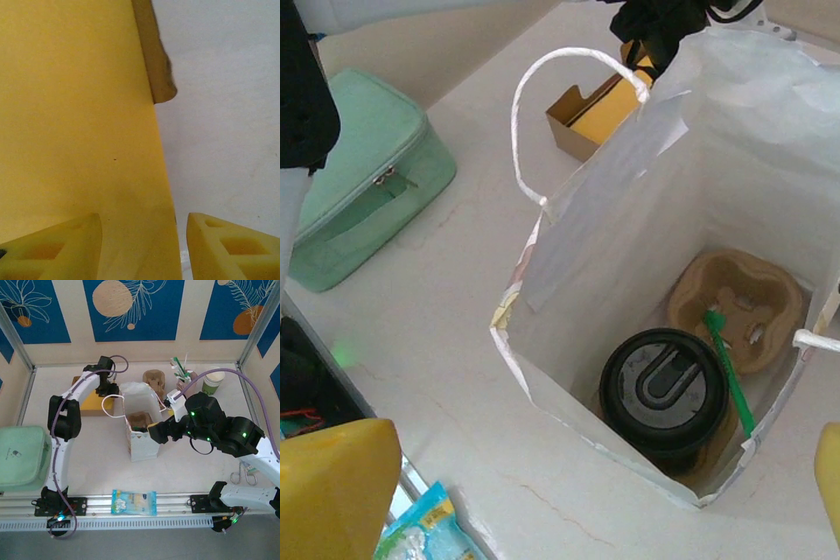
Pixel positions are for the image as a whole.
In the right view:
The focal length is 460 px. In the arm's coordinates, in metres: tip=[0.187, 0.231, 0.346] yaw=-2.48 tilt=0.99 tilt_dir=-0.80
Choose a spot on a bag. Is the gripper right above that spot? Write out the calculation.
Bag: at (582, 233)
Going straight down, the gripper lands at: (673, 514)
Gap right in the picture ≈ -0.032 m
Gap up in the picture ≈ 0.129 m
Picture right, in the arm's axes = (cos(yaw), sin(yaw)) = (cos(-2.48), sin(-2.48)) = (-0.789, -0.614)
Picture up, in the arm's axes = (-sin(yaw), cos(yaw)) = (0.614, -0.789)
Move = gap right * picture right + gap up * picture up = -0.032 * (-0.789, -0.614) + 0.129 * (0.614, -0.789) = (0.104, -0.082) m
Goal = tip + move = (0.187, 0.231) + (0.104, -0.082) = (0.291, 0.149) m
Distance to move = sqrt(0.104^2 + (-0.082)^2) = 0.132 m
Lined up (within 0.02 m)? 0.132 >= 0.02, so no
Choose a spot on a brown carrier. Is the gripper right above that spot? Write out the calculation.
Brown carrier: at (750, 293)
Going straight down, the gripper lands at: (673, 514)
Gap right in the picture ≈ 0.087 m
Gap up in the picture ≈ 0.186 m
Picture right, in the arm's axes = (cos(yaw), sin(yaw)) = (cos(-2.48), sin(-2.48)) = (-0.789, -0.614)
Picture up, in the arm's axes = (-sin(yaw), cos(yaw)) = (0.614, -0.789)
Move = gap right * picture right + gap up * picture up = 0.087 * (-0.789, -0.614) + 0.186 * (0.614, -0.789) = (0.046, -0.200) m
Goal = tip + move = (0.187, 0.231) + (0.046, -0.200) = (0.233, 0.031) m
Distance to move = sqrt(0.046^2 + (-0.200)^2) = 0.205 m
Lined up (within 0.02 m)? 0.205 >= 0.02, so no
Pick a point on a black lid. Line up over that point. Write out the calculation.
Black lid: at (665, 386)
Going straight down, the gripper lands at: (673, 514)
Gap right in the picture ≈ 0.005 m
Gap up in the picture ≈ 0.071 m
Picture right, in the arm's axes = (cos(yaw), sin(yaw)) = (cos(-2.48), sin(-2.48)) = (-0.789, -0.614)
Picture up, in the arm's axes = (-sin(yaw), cos(yaw)) = (0.614, -0.789)
Move = gap right * picture right + gap up * picture up = 0.005 * (-0.789, -0.614) + 0.071 * (0.614, -0.789) = (0.040, -0.059) m
Goal = tip + move = (0.187, 0.231) + (0.040, -0.059) = (0.227, 0.172) m
Distance to move = sqrt(0.040^2 + (-0.059)^2) = 0.071 m
Lined up before the move (within 0.02 m)? 0.071 >= 0.02, so no
